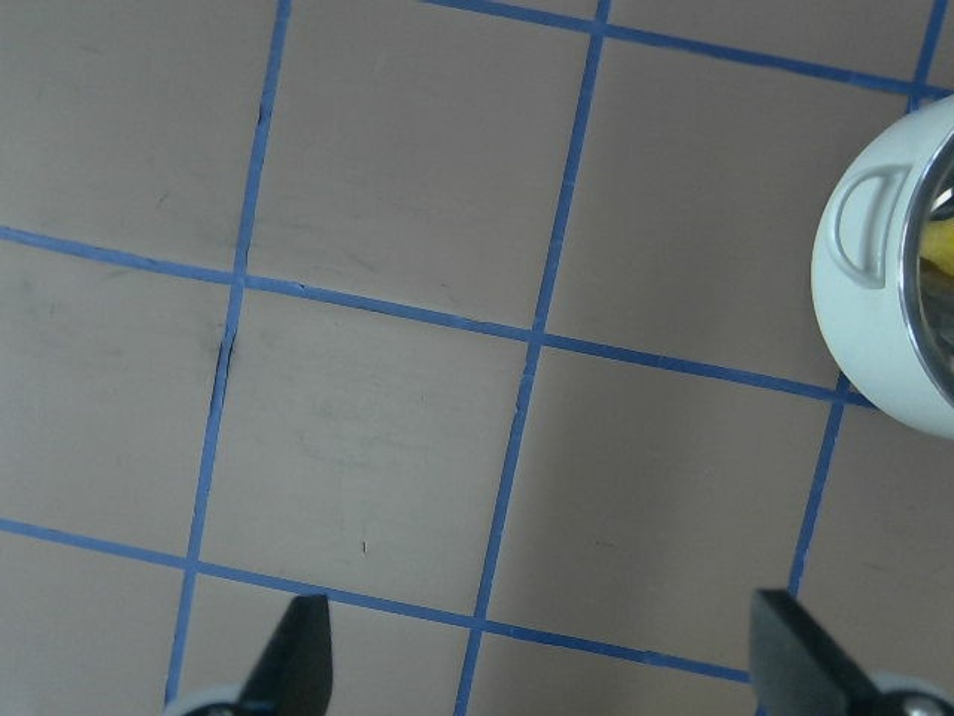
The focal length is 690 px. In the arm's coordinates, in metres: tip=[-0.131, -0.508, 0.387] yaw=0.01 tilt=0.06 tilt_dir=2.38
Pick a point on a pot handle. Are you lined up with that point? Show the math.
Pot handle: at (869, 276)
Going straight down, the gripper lands at: (517, 400)
Error right in the picture ≈ 0.212 m
Error up in the picture ≈ 0.088 m
Picture right, in the arm's axes = (cos(yaw), sin(yaw)) = (cos(0.01), sin(0.01)) = (1.000, 0.010)
Picture up, in the arm's axes = (-sin(yaw), cos(yaw)) = (-0.010, 1.000)
Move = error right × picture right + error up × picture up = 0.212 × (1.000, 0.010) + 0.088 × (-0.010, 1.000) = (0.211, 0.090) m
Target = tip + move = (-0.131, -0.508) + (0.211, 0.090) = (0.080, -0.418) m
Distance to move = √(0.211² + 0.090²) = 0.229 m
Lined up (within 0.02 m)? 0.229 ≥ 0.02, so no
